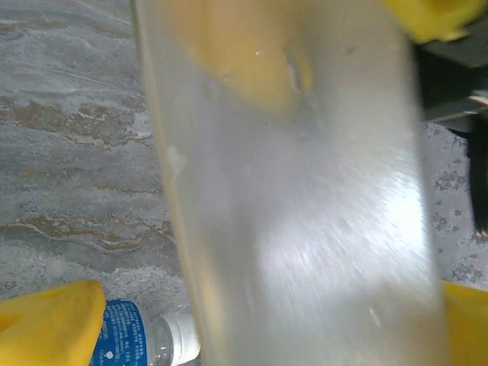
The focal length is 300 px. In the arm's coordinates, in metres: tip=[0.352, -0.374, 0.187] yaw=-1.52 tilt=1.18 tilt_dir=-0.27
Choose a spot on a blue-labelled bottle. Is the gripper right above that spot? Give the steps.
Blue-labelled bottle: pixel (126, 335)
Spot straight below the gripper: (137, 337)
Gap right in the image ≈ -0.006 m
Gap up in the image ≈ 0.000 m
Image right, in the arm's axes = (cos(yaw), sin(yaw)) = (cos(-1.52), sin(-1.52)) = (0.051, -0.999)
Image up, in the arm's axes = (-sin(yaw), cos(yaw)) = (0.999, 0.051)
Move = gap right * image right + gap up * image up = -0.006 * (0.051, -0.999) + 0.000 * (0.999, 0.051) = (0.000, 0.006) m
New position = tip + move = (0.352, -0.374) + (0.000, 0.006) = (0.352, -0.368) m
Length of the move = sqrt(0.000^2 + 0.006^2) = 0.006 m
Lined up (within 0.02 m)? 0.006 < 0.02, so yes
